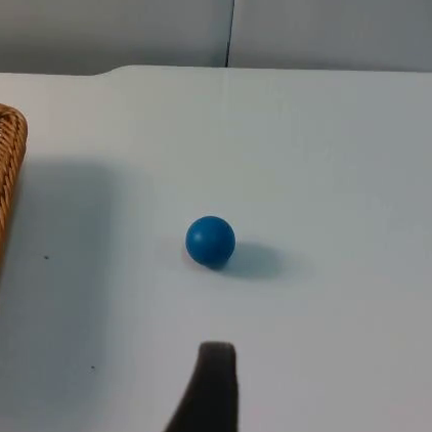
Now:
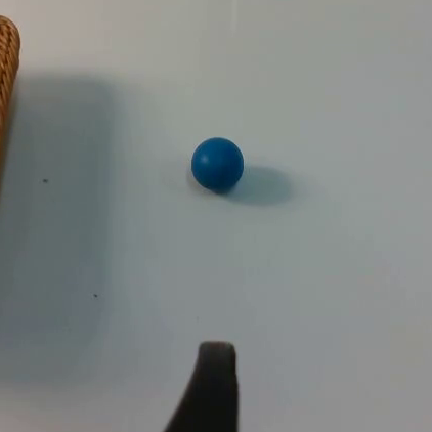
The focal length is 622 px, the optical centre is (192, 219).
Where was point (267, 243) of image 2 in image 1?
[259, 315]
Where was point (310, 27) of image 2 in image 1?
[295, 117]
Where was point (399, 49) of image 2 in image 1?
[378, 137]
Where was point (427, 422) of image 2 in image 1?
out of view
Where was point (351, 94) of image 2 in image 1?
[335, 178]
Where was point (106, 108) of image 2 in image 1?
[106, 190]
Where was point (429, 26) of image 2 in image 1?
[405, 117]
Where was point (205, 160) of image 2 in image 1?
[199, 237]
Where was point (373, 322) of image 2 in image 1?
[362, 392]
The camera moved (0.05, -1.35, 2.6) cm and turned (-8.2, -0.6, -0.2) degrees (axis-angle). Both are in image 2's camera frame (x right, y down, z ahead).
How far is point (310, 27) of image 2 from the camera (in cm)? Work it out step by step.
In image 1: (295, 117)
Lens distortion: small
Corrected for the turn = (295, 117) rotated by (8.2, 0.6, 0.2) degrees = (306, 23)
Parallax in x = 306 − 310 = -4 px, too small to triangulate
Estimated depth ≈ 67.7 cm
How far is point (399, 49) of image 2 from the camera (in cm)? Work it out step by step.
In image 1: (378, 137)
Lens distortion: small
Corrected for the turn = (378, 137) rotated by (8.2, 0.6, 0.2) degrees = (391, 44)
Parallax in x = 391 − 399 = -8 px, too small to triangulate
Estimated depth ≈ 65.8 cm
